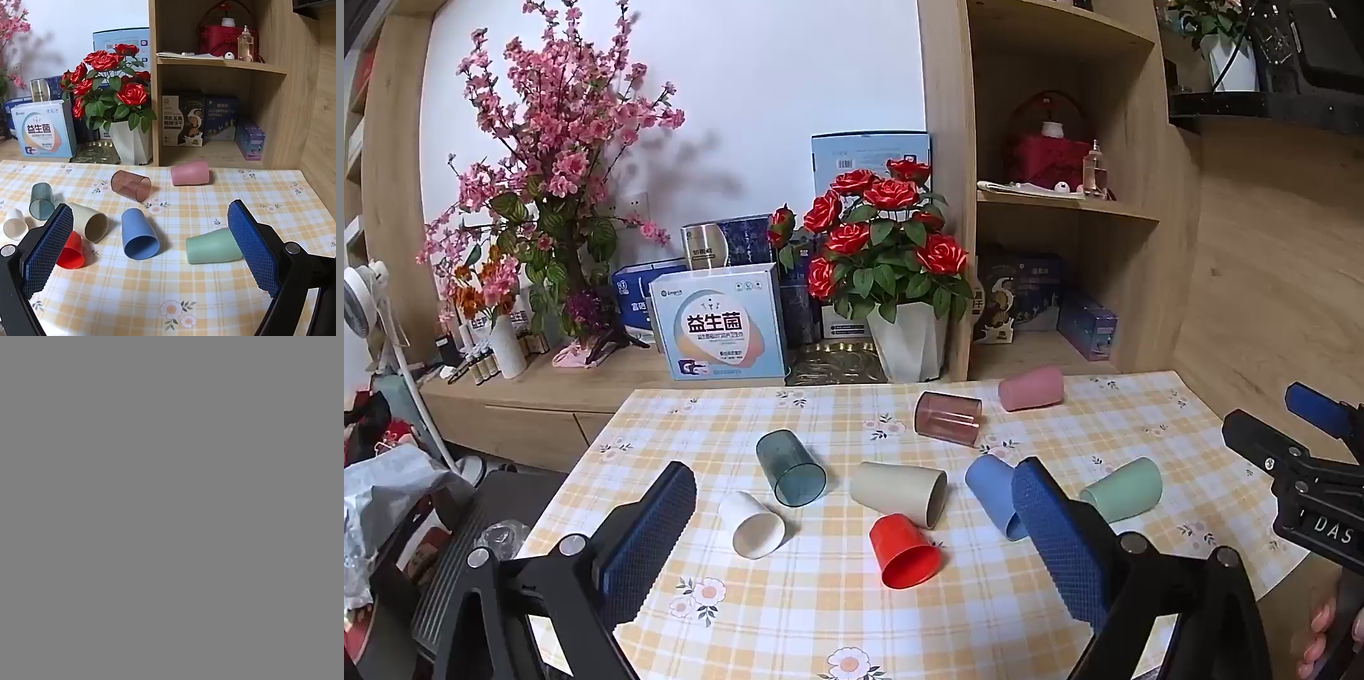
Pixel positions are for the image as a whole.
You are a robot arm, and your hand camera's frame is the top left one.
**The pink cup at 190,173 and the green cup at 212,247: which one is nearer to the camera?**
green cup

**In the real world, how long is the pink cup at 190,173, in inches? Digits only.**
4.3

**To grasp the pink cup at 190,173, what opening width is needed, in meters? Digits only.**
0.066

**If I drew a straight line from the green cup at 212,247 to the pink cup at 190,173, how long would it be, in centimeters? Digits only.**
26.8

